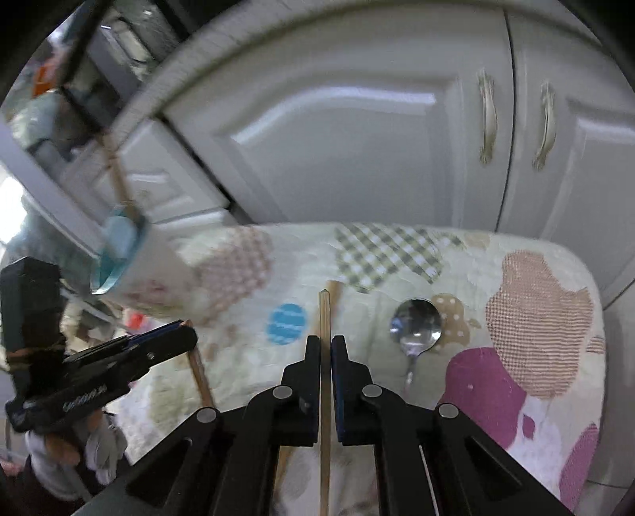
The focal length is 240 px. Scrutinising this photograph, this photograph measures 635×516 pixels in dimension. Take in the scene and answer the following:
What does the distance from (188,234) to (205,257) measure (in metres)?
0.23

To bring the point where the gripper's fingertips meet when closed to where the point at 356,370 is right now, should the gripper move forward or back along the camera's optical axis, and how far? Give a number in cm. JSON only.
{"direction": "back", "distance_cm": 3.6}

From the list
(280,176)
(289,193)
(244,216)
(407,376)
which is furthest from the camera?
(244,216)

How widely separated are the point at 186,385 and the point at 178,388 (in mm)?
16

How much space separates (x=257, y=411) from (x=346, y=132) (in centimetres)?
28.2

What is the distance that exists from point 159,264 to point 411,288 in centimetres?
27.0

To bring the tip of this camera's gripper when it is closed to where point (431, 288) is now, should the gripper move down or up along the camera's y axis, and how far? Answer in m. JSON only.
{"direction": "up", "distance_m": 0.030}

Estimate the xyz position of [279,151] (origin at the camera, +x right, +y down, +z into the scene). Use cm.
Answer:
(-5.4, -17.6, 29.4)

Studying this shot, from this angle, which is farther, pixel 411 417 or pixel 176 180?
pixel 176 180

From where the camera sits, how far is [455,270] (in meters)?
0.19

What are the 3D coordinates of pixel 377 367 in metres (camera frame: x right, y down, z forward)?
(0.044, 0.067, 0.178)

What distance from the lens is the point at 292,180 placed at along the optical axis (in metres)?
0.34

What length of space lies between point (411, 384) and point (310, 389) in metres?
0.11

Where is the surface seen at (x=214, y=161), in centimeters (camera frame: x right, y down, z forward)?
(-17.1, -19.3, 33.4)

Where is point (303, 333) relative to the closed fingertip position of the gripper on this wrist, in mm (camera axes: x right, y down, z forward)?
(-17, 10, 87)

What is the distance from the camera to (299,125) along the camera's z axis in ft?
0.82

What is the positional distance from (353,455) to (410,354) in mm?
90

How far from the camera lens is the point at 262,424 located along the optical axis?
62 mm

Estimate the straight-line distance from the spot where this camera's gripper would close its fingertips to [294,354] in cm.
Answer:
8.7

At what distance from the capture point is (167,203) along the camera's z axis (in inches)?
17.03

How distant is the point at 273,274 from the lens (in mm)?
263

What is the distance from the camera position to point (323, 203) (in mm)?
370

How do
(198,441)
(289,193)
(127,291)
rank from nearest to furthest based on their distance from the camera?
(198,441) → (127,291) → (289,193)

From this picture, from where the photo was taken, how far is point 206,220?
431 millimetres

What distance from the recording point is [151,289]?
0.774ft

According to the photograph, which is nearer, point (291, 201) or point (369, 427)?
point (369, 427)

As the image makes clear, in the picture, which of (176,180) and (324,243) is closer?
(324,243)
